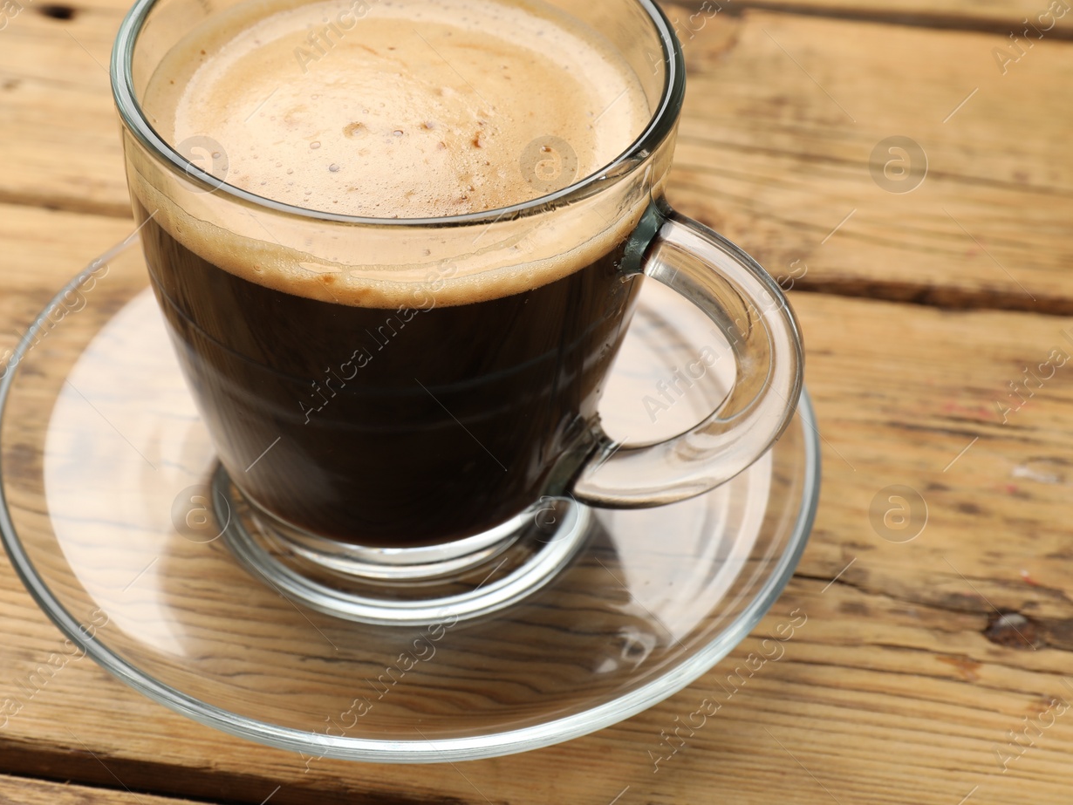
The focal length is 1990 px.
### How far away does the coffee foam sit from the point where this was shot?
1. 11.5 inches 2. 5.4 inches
1

